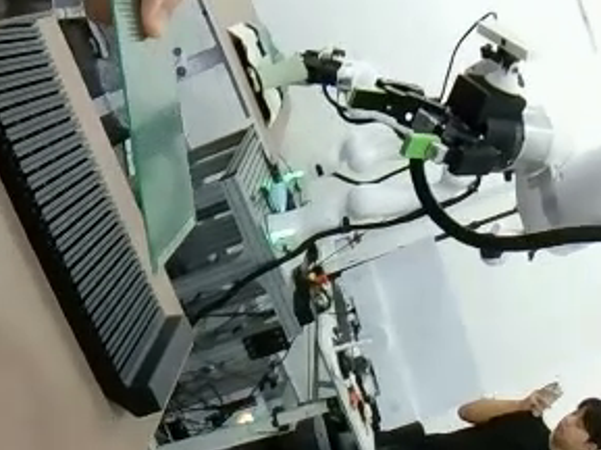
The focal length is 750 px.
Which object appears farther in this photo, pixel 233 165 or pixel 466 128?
pixel 233 165

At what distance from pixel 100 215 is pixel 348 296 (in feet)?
7.006

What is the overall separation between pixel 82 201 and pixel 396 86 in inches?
13.51

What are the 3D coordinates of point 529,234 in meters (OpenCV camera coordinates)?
(0.247, 0.007, 0.793)

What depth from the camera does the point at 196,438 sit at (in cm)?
284.2

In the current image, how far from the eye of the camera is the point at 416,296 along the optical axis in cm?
276.0

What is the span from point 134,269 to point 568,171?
492 millimetres

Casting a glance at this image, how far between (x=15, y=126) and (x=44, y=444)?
0.289m

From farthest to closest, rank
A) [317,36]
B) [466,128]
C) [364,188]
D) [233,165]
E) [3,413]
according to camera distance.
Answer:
[317,36] → [364,188] → [233,165] → [466,128] → [3,413]

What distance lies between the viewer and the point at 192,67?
243.5 centimetres

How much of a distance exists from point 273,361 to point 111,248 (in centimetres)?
205.9

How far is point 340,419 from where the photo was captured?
288.9cm

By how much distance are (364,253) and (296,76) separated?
718 mm

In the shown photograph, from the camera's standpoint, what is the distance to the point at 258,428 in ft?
9.468

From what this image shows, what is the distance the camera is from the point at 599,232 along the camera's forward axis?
0.771m

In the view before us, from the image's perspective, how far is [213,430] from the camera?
289.7 cm

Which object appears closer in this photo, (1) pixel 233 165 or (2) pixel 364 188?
(1) pixel 233 165

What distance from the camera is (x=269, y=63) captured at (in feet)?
8.807

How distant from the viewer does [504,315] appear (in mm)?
4900

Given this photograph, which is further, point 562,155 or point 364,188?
point 364,188

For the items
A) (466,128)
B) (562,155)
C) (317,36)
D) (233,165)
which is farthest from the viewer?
(317,36)

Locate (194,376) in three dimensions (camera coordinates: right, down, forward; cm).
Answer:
(-40.6, 58.1, 285.6)

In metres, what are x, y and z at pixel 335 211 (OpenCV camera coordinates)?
(0.137, -0.053, 2.903)
